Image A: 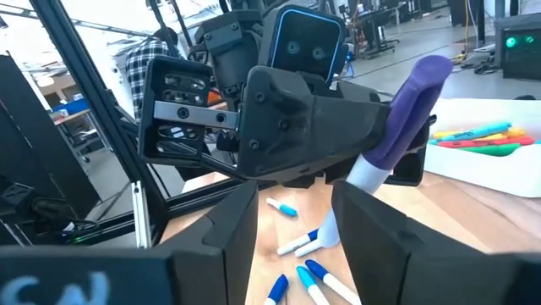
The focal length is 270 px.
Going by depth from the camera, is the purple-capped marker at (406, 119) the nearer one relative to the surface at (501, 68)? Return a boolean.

True

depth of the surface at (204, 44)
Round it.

Depth: 24cm.

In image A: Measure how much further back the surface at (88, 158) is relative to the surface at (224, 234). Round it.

The surface at (88, 158) is farther by 414cm.

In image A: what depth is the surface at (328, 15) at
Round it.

Around 18cm.

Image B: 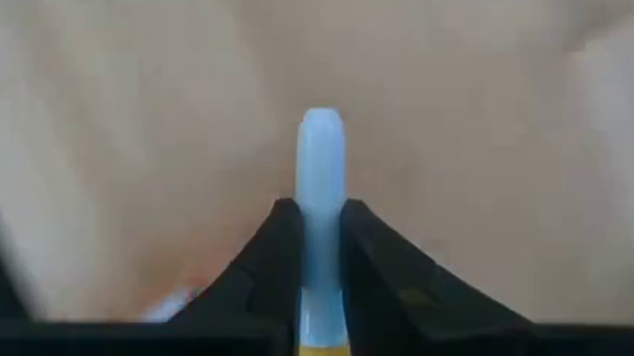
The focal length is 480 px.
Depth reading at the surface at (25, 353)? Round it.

Maybe 3cm.

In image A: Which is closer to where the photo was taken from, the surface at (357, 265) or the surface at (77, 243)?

That's the surface at (357, 265).

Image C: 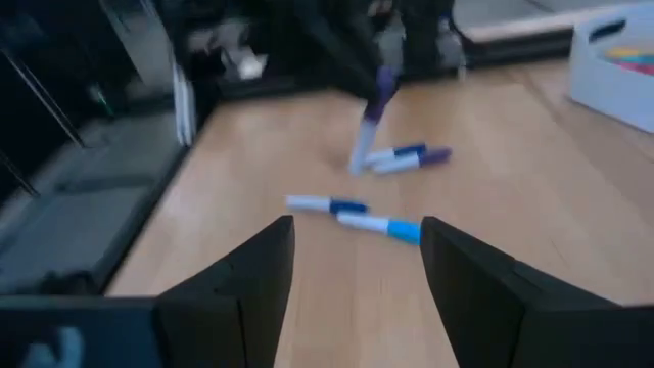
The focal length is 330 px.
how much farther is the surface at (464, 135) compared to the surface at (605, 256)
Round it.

14cm, approximately.

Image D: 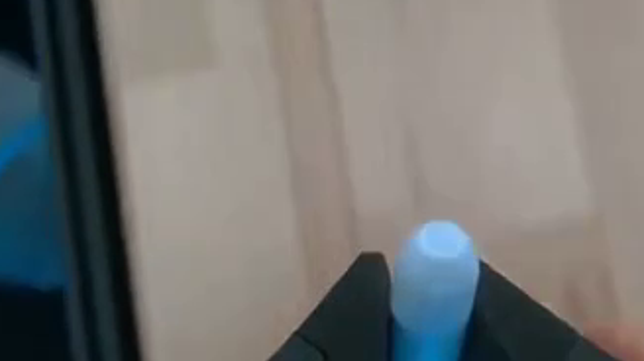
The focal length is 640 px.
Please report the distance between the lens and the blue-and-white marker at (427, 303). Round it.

9cm, roughly.

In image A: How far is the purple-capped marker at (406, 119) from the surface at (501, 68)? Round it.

Roughly 328cm in a straight line.

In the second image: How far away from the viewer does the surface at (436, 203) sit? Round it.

Roughly 26cm.

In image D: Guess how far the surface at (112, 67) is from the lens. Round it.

It's 28cm away.

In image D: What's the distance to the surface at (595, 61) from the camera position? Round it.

That's 25cm.

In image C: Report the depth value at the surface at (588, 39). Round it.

37cm, roughly.

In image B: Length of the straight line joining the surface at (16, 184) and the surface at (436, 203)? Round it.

Best guess: 24cm.

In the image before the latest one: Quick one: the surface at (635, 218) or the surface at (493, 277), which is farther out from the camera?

My answer is the surface at (635, 218).

